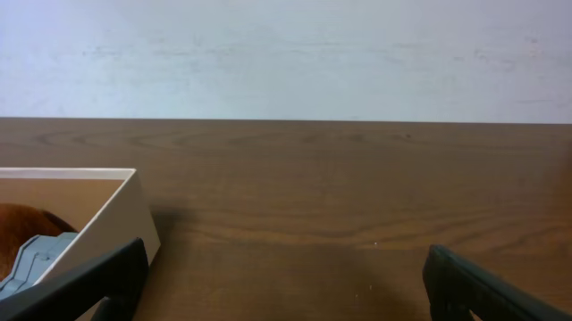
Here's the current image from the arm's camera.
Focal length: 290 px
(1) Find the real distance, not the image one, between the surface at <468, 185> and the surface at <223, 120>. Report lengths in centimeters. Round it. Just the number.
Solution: 46
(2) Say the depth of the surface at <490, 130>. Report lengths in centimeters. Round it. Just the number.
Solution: 56
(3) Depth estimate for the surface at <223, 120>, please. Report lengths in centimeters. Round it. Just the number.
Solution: 62
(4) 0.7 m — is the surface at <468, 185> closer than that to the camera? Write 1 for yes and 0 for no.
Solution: 1
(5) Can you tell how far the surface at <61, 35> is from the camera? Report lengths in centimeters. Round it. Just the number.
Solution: 56
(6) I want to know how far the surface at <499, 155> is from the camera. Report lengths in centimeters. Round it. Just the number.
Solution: 48
